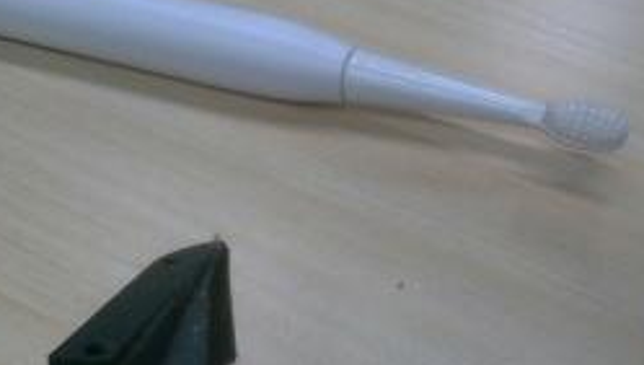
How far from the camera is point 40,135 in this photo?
7.47 inches

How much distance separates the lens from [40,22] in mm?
200

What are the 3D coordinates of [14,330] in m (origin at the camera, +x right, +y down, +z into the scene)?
(-0.077, 0.038, 0.148)

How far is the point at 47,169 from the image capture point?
0.593 ft

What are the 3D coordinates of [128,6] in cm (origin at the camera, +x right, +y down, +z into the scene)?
(-6.0, -5.5, 19.2)

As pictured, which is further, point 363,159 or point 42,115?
point 42,115

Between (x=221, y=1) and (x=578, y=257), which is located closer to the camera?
(x=578, y=257)

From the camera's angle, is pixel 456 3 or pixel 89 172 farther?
pixel 456 3

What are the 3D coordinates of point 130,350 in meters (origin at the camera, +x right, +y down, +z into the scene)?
(-0.022, 0.019, 0.065)

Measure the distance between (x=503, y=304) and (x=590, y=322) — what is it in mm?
22

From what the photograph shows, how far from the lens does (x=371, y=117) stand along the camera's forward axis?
0.181 meters

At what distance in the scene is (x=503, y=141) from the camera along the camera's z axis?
169 millimetres

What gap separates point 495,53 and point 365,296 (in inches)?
4.02

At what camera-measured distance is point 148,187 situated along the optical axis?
17.2cm

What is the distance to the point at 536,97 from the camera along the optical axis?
0.179 metres

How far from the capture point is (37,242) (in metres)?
0.165

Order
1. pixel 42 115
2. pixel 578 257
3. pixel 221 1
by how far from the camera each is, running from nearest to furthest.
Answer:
pixel 578 257 < pixel 42 115 < pixel 221 1

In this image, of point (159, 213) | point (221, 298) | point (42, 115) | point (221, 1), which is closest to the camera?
point (221, 298)

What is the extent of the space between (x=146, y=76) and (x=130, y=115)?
0.060 ft

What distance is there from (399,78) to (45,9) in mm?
119

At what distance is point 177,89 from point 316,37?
0.053m

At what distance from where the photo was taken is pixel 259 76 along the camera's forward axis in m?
0.178

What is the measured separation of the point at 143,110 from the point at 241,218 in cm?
5.7
